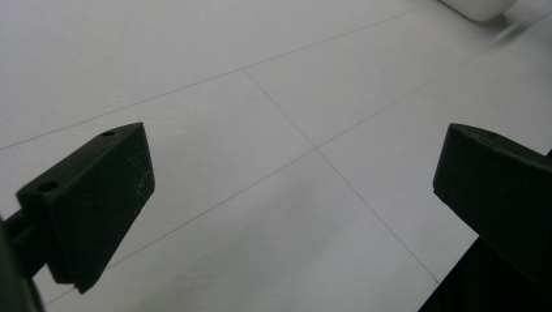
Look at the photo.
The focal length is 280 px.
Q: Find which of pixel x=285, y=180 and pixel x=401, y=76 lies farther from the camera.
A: pixel x=401, y=76
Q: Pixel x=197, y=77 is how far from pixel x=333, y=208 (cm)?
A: 13.9
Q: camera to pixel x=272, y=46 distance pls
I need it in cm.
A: 25.6
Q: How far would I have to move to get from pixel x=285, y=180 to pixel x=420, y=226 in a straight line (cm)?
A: 9.1
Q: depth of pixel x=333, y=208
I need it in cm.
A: 17.6
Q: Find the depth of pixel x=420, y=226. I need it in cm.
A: 18.0
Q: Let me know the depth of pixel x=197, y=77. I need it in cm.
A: 21.7
